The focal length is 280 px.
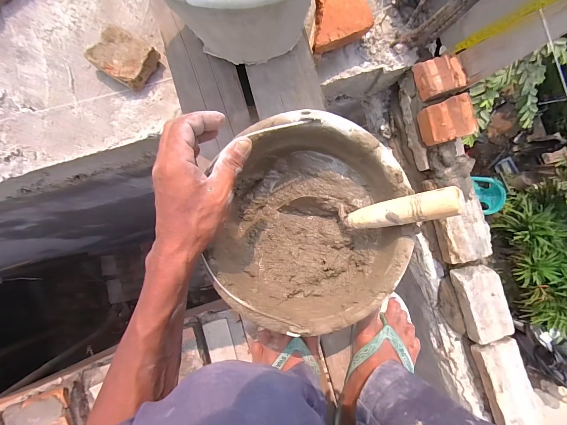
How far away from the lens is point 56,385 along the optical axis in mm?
1513

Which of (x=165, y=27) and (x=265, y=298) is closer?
(x=265, y=298)

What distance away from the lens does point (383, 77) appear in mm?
619

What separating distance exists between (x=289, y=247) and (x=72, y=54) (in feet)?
1.86

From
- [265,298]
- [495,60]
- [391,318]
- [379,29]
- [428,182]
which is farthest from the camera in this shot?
[428,182]

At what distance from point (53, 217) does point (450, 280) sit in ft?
4.21

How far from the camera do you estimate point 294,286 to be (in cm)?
38.0

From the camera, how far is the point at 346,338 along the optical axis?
0.48 metres

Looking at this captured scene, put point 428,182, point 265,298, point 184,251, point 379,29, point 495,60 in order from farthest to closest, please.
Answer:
point 428,182 > point 379,29 > point 495,60 > point 265,298 > point 184,251

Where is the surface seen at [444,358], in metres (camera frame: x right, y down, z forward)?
(0.421, 0.382, 0.731)

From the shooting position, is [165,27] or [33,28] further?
[33,28]

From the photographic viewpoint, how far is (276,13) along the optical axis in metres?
0.34

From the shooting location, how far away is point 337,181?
1.268 feet

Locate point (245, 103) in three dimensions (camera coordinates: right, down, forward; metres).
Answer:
(-0.068, -0.195, 0.498)

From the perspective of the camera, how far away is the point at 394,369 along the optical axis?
37.4 centimetres

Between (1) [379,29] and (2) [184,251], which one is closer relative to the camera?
(2) [184,251]

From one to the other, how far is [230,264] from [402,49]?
1.859ft

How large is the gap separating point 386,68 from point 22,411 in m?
2.16

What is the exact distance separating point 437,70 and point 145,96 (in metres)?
0.59

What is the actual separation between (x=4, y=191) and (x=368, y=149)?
2.426 feet

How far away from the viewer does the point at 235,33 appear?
15.24 inches

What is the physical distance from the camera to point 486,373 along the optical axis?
635 mm

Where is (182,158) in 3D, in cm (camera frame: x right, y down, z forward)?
(-9.4, -5.0, 26.0)
